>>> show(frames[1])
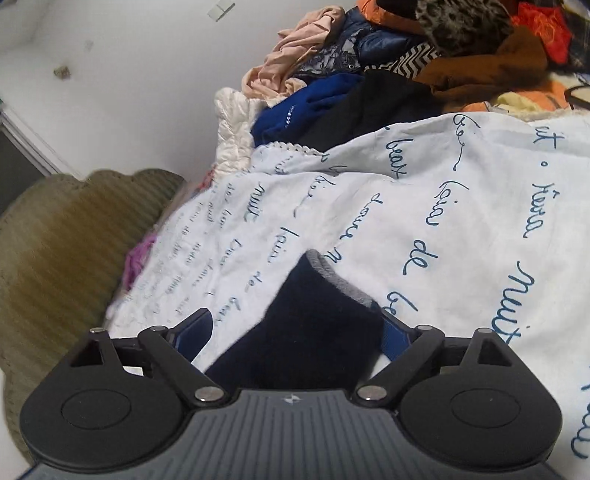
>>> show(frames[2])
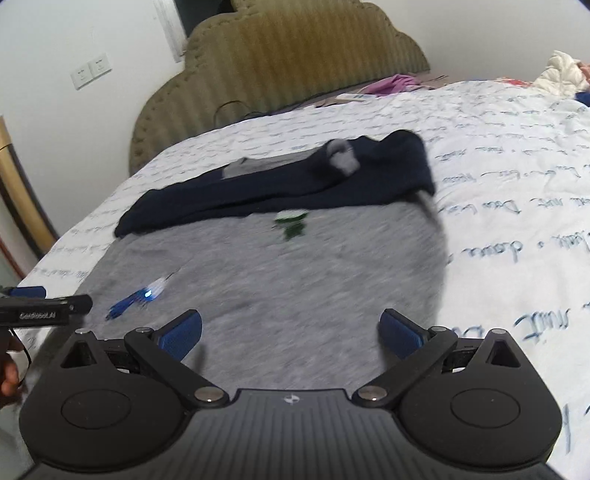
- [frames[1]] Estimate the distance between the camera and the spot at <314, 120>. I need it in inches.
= 13.8
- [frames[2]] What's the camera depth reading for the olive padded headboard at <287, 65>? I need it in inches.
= 45.5
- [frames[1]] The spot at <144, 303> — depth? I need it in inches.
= 18.7
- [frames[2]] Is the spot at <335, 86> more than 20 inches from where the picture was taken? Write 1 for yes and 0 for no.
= 1
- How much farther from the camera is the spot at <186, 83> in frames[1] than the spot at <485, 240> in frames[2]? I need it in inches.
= 54.3
